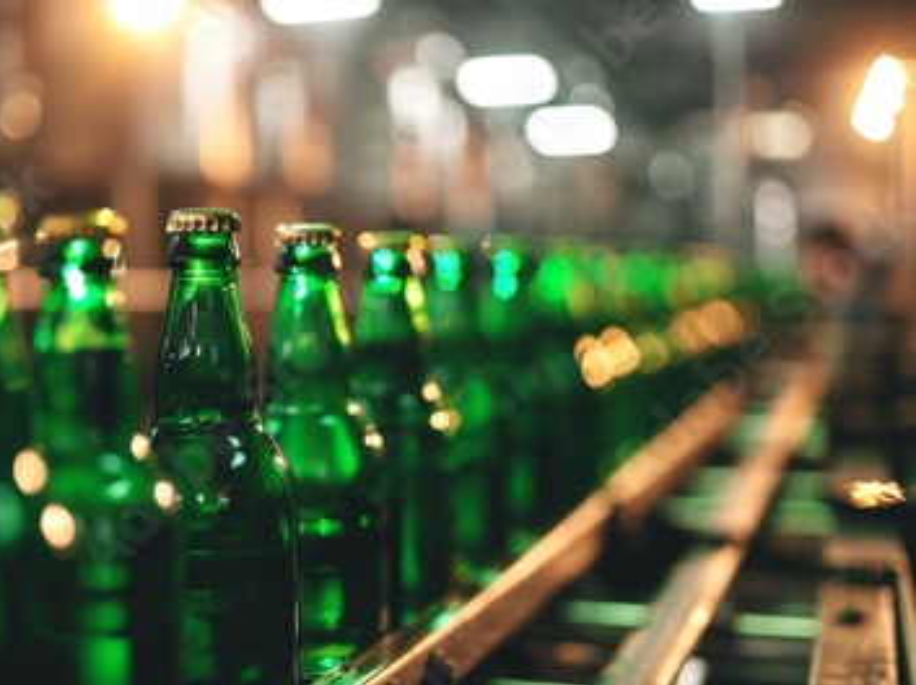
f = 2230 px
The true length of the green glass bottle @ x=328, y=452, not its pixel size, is 19.6 cm.
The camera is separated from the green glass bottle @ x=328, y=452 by 101.4 cm.
